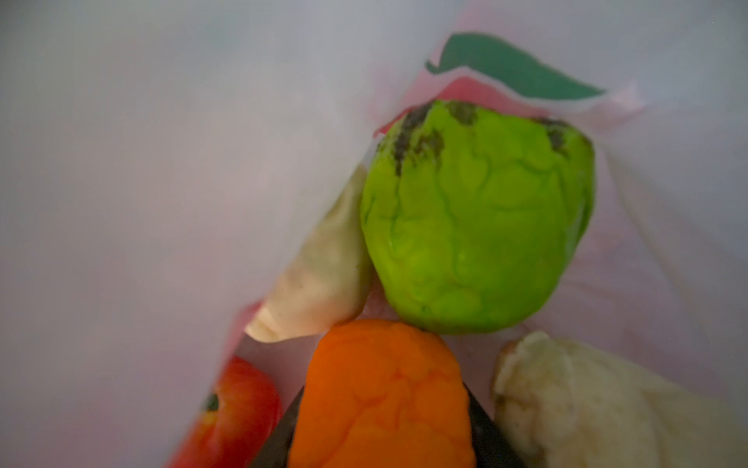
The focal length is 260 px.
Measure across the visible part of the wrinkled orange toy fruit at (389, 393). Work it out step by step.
True size: about 4.5 cm
Edges: (304, 393), (467, 393)
Apparent size = 467 - 304 = 163 px
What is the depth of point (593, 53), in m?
0.134
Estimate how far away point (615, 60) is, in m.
0.131
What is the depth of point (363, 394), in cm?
6.6
